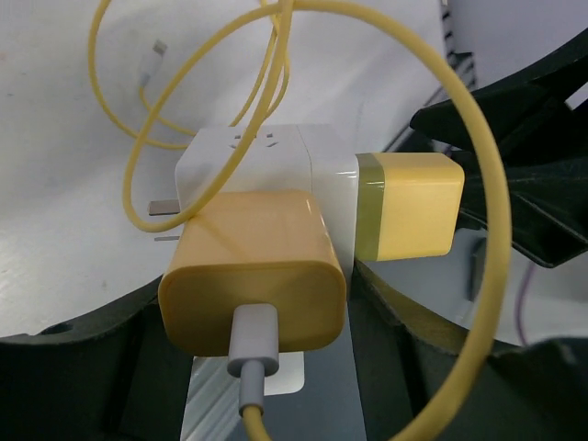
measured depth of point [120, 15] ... 22.2 centimeters
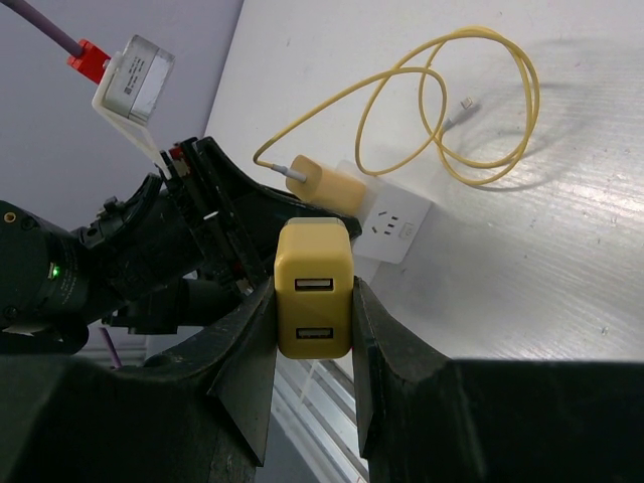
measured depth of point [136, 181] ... 71.1 centimeters
